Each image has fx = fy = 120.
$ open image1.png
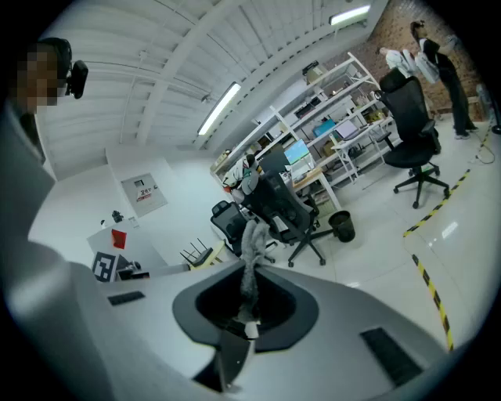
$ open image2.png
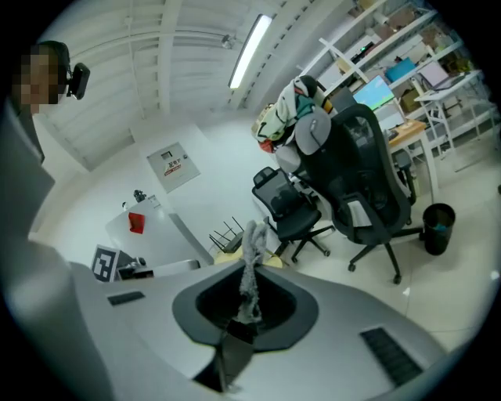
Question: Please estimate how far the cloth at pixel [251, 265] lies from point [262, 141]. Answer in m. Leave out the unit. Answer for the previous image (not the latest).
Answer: 3.03

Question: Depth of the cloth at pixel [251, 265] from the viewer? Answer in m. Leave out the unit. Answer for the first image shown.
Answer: 0.10

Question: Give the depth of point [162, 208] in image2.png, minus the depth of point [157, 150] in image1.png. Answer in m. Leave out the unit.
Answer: -0.96

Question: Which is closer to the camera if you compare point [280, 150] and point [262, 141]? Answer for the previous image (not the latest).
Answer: point [280, 150]

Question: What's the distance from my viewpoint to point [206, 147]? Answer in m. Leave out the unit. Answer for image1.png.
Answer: 3.53

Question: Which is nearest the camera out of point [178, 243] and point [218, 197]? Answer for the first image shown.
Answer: point [178, 243]

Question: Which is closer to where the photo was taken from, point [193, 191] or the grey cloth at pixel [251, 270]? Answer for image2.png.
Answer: grey cloth at pixel [251, 270]

